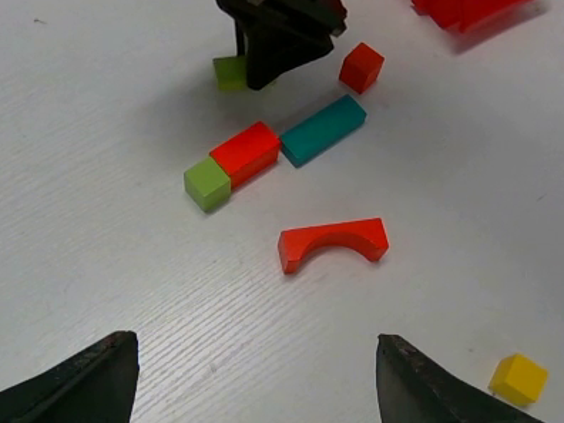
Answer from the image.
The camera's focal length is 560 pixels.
(1) Moving the small green wooden cube located at x=207, y=184 horizontally to reach the small red cube located at x=362, y=64: right or left?
Solution: right
(2) Based on this photo, does the teal block located at x=343, y=117 appear right of the end effector?
Solution: yep
(3) If the robot picked up the small red cube located at x=362, y=64 and carried it over to the small green wooden cube located at x=207, y=184, would it move up or down in the image?
Solution: down
(4) Compared to the teal block located at x=343, y=117, is the small green wooden cube located at x=207, y=184 down or up on screen?
Solution: down
